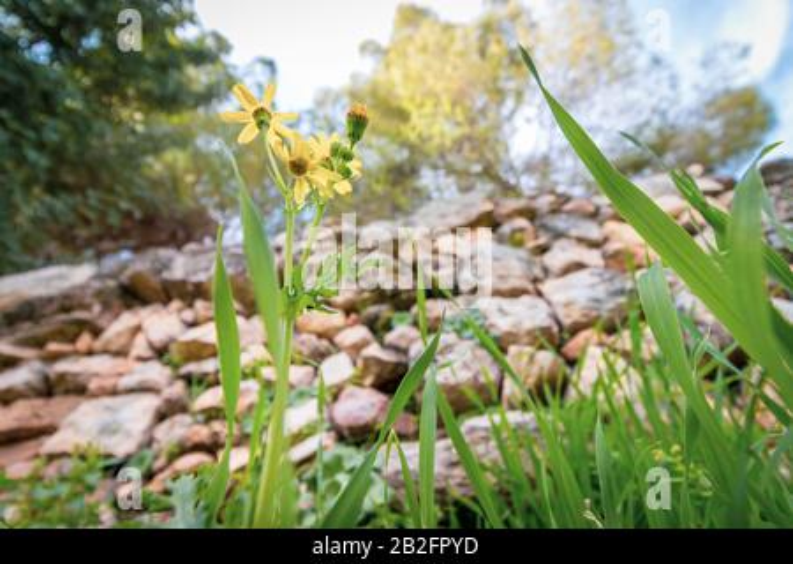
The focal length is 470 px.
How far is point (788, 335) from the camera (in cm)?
31.5
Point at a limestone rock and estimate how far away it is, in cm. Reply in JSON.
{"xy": [106, 425], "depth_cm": 112.3}
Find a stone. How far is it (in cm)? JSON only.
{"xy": [452, 460], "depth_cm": 80.2}
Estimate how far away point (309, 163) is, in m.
0.377
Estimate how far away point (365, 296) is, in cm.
155.7
